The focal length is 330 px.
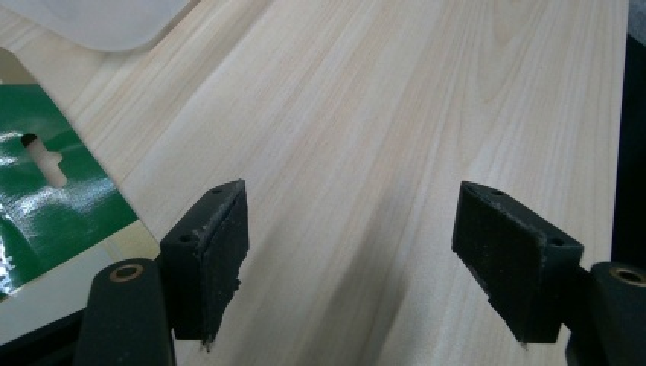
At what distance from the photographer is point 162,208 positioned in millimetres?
123

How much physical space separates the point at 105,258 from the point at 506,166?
6.48 inches

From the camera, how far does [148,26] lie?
0.143m

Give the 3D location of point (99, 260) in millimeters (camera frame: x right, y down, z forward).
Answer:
(-76, 26, 111)

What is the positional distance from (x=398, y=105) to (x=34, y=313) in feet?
0.510

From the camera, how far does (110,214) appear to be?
11.8 centimetres

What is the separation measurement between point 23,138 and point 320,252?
0.116 m

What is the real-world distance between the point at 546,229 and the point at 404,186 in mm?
72

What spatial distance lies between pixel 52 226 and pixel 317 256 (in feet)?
0.299

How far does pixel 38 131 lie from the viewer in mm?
122

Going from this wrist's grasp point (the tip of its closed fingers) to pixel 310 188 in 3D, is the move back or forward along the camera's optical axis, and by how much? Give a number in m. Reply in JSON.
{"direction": "forward", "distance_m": 0.020}

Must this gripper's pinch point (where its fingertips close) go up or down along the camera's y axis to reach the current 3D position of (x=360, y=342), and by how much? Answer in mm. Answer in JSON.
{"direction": "down", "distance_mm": 48}

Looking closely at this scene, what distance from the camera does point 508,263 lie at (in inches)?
2.96

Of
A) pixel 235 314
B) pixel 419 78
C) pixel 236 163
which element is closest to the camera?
pixel 235 314

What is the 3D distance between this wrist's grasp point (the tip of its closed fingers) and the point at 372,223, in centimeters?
2.2

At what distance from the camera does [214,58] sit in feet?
0.497

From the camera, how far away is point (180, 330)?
0.067 meters

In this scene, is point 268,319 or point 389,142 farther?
point 389,142

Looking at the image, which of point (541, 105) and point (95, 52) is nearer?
point (95, 52)

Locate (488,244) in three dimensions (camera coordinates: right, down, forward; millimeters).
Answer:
(41, 15, 82)

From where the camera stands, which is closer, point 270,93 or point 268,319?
point 268,319

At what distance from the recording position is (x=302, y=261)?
4.81 inches

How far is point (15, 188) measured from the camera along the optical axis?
0.366ft

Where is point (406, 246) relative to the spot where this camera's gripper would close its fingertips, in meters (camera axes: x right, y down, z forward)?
(0.023, 0.017, 0.016)

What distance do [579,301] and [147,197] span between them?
13.2cm

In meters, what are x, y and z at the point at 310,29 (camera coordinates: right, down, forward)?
(-0.007, -0.077, 0.165)

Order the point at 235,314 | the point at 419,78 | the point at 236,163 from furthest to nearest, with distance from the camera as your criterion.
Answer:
1. the point at 419,78
2. the point at 236,163
3. the point at 235,314
